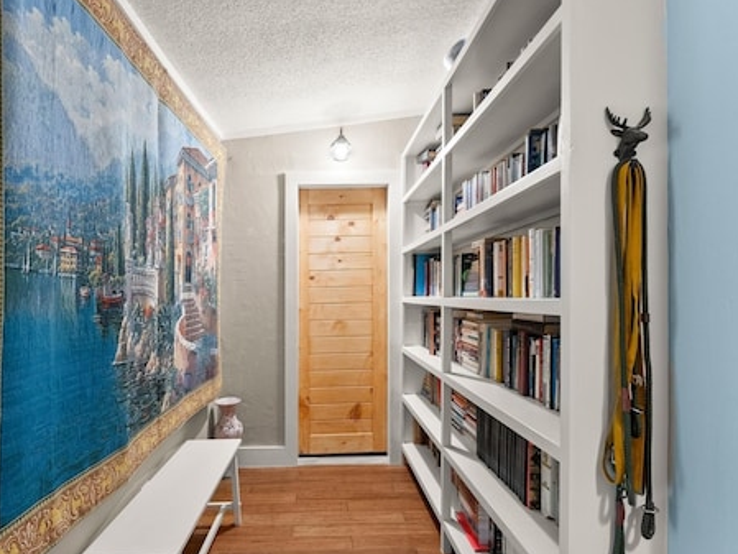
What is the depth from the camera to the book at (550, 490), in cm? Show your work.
Opposite edges: (549, 455), (549, 518)
True span across the line of sight ≈ 20.0 cm
Span in the image = 518 - 455 = 63 px
Focal length ≈ 420 px
Distance from the camera = focal length × true span / span in the image = 420 × 20.0 / 63 = 133.3 cm
